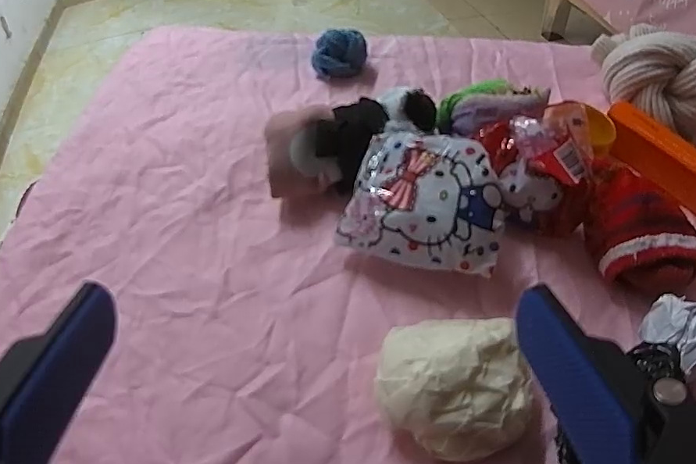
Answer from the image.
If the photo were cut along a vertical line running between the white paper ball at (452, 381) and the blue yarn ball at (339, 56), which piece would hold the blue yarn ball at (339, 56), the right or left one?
Left.

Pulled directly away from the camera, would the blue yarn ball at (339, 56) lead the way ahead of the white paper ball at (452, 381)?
Yes.

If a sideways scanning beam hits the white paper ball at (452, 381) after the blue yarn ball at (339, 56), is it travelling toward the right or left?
Right.

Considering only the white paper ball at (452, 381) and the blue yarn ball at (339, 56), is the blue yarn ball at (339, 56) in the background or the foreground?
The background.

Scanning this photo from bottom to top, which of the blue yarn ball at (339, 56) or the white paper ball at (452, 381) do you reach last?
The blue yarn ball.

